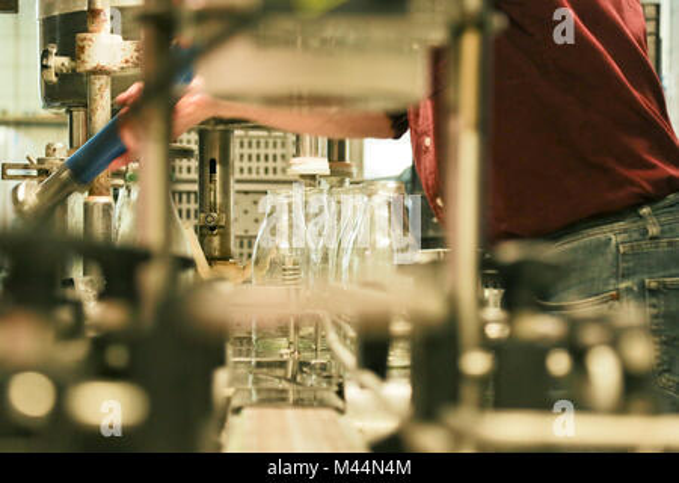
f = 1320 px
Measured from the camera, the farther of the blue pipe at (x=112, y=136) and the conveyor belt is the blue pipe.
The estimated depth of the metal pipe at (x=216, y=193) from the camera is 2.8 m.
The distance separating the metal pipe at (x=216, y=193) and the conveyor belt at (x=290, y=432) is roughly 1.3 m.
